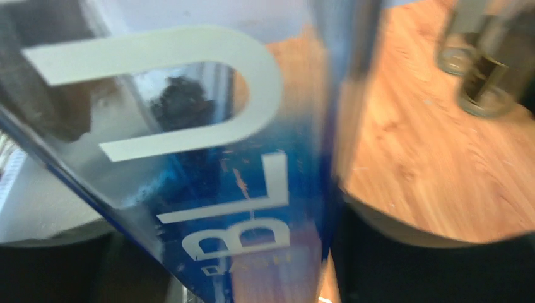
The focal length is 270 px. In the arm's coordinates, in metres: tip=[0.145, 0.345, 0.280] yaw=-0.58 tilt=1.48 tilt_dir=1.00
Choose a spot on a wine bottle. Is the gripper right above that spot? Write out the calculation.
Wine bottle: at (498, 75)
Spot straight below the gripper: (292, 276)
Error right in the picture ≈ 0.298 m
Error up in the picture ≈ 0.219 m
Picture right, in the arm's axes = (cos(yaw), sin(yaw)) = (cos(-0.58), sin(-0.58)) = (0.836, -0.548)
Picture up, in the arm's axes = (-sin(yaw), cos(yaw)) = (0.548, 0.836)
Move = error right · picture right + error up · picture up = 0.298 · (0.836, -0.548) + 0.219 · (0.548, 0.836) = (0.369, 0.020) m
Target = tip + move = (0.145, 0.345) + (0.369, 0.020) = (0.514, 0.365) m
Distance to move = √(0.369² + 0.020²) = 0.370 m
Lined up (within 0.02 m)? 0.370 ≥ 0.02, so no
